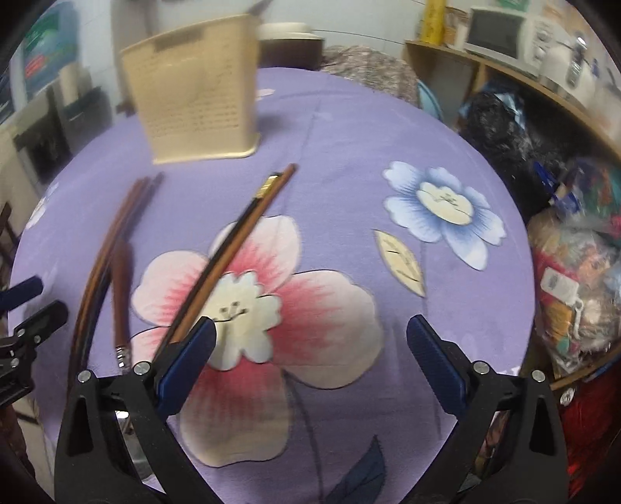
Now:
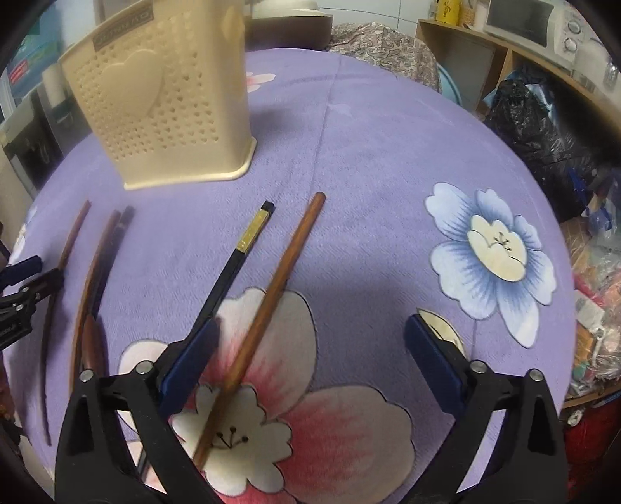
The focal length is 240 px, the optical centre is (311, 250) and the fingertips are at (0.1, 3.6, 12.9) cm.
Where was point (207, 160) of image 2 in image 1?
[226, 143]
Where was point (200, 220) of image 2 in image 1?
[219, 181]
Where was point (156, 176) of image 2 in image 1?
[183, 154]
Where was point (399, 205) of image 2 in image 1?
[362, 173]
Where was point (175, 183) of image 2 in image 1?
[198, 159]
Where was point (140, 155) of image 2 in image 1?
[174, 135]
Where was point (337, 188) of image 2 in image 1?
[318, 163]
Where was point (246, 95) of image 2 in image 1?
[257, 99]
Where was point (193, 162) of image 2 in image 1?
[215, 144]
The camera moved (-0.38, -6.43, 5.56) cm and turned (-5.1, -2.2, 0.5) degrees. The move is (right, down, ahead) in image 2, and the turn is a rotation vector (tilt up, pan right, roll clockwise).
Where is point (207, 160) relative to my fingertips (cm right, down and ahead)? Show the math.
In image 1: (226, 143)
Lens distortion: too large to triangulate
Depth ~ 15.9 cm
Right of the camera ~ -7.8 cm
Down from the camera ~ -6.8 cm
Offset = (right, down, depth) - fingertips = (-7.8, -6.8, 15.9) - (0.1, 3.6, 12.9) = (-7.9, -10.4, 3.0) cm
Is that point where the fingertips would close? no
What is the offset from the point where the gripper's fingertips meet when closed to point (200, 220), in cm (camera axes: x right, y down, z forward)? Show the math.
In image 1: (219, 181)
Lens distortion: too large to triangulate
Depth ~ 15.2 cm
Right of the camera ~ -7.7 cm
Down from the camera ~ -2.0 cm
Offset = (right, down, depth) - fingertips = (-7.7, -2.0, 15.2) - (0.1, 3.6, 12.9) = (-7.8, -5.6, 2.3) cm
Is that point where the fingertips would close? no
